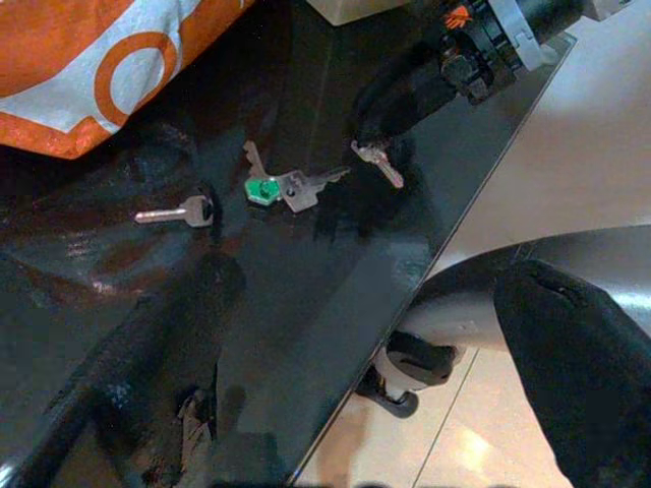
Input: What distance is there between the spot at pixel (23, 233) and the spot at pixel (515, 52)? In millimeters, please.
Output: 264
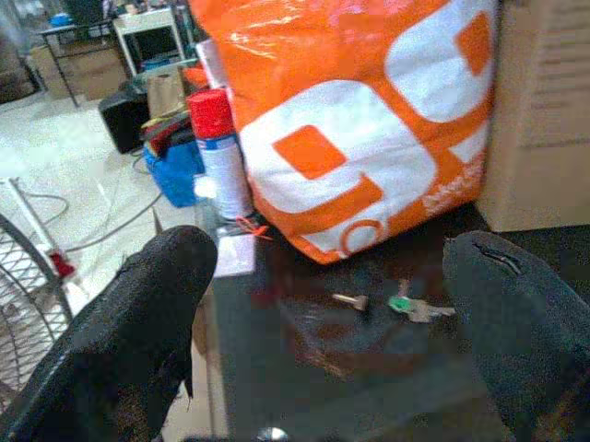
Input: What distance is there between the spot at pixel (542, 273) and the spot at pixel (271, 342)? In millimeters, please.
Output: 353
